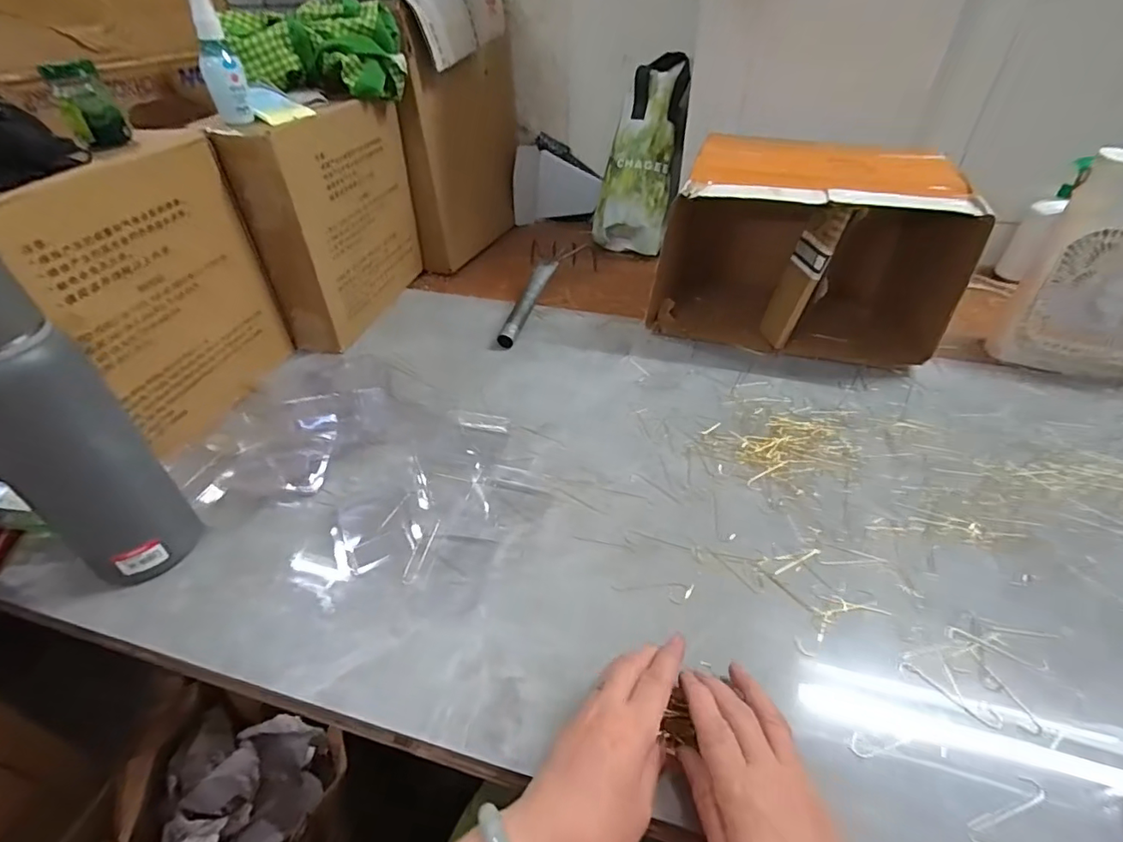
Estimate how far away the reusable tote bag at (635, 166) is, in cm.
93.0
